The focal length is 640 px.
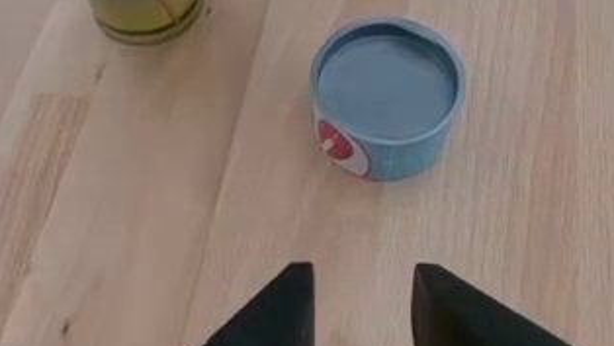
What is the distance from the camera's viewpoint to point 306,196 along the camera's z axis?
280 millimetres

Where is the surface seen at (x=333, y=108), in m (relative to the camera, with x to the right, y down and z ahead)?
(0.011, -0.027, 0.269)

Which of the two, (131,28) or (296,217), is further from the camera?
(131,28)

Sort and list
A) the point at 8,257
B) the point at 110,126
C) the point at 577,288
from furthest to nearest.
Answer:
the point at 110,126
the point at 8,257
the point at 577,288

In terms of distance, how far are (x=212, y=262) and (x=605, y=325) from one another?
162 mm

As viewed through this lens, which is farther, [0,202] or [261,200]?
[0,202]

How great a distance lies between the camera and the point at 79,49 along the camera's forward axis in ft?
1.23

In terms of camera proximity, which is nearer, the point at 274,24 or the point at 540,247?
the point at 540,247

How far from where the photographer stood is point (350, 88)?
27.4 centimetres

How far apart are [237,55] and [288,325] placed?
305 mm

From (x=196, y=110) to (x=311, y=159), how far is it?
9.5cm

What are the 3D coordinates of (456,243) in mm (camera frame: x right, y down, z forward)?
(63, 30, 269)

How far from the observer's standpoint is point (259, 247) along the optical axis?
0.885 feet

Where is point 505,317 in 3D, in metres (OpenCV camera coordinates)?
(0.026, 0.019, 0.084)

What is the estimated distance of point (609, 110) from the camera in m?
0.30

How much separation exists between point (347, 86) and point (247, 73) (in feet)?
0.34

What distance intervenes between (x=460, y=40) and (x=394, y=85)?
6.4cm

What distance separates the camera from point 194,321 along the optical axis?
25.6 centimetres

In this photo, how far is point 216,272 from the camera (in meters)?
0.27

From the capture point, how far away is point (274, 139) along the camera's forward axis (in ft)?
0.96

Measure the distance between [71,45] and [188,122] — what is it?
3.62 inches

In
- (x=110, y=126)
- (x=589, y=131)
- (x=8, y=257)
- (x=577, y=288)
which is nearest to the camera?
(x=577, y=288)

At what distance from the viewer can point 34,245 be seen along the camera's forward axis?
0.32m
